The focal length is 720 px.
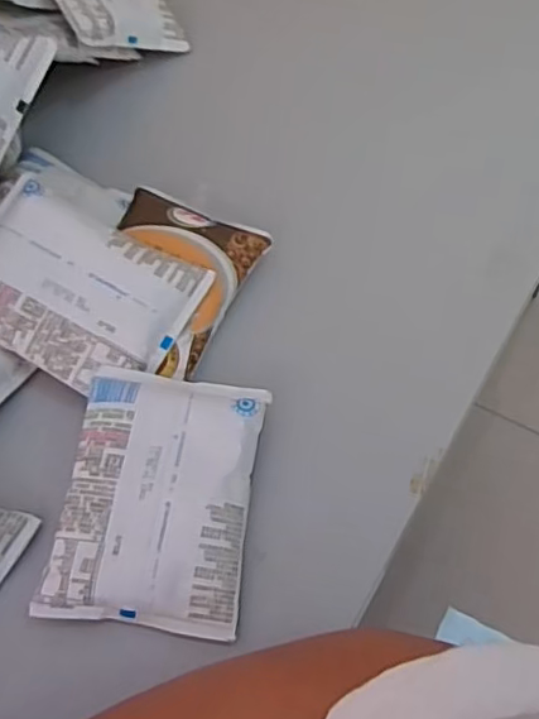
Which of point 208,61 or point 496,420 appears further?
point 496,420

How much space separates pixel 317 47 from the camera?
0.59m

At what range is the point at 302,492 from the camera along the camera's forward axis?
0.38 metres

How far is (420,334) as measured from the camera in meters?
0.44

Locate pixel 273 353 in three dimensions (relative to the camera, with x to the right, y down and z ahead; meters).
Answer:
(0.003, -0.003, 0.436)

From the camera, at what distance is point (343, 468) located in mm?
389

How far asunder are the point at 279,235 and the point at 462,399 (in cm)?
17.5

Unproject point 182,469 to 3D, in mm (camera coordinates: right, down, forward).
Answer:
(-44, 57, 368)

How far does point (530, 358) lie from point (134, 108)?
0.93m

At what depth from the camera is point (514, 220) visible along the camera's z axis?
48.1 centimetres

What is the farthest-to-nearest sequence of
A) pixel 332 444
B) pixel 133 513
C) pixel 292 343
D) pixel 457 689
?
pixel 292 343 > pixel 332 444 > pixel 133 513 > pixel 457 689

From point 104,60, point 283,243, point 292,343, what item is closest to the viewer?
point 292,343

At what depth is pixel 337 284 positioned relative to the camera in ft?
1.55

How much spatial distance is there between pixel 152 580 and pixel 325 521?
9.4 centimetres

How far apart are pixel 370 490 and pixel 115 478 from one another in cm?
13.4

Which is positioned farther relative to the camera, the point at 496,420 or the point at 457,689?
the point at 496,420

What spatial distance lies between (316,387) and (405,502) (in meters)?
0.09

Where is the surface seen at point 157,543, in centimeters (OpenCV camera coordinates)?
(-5.4, 9.1, 35.2)

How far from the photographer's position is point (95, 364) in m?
0.41

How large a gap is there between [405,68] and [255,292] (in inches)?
9.80

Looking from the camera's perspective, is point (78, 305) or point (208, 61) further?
point (208, 61)

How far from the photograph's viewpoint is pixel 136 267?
416 millimetres

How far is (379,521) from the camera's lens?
37.5 cm
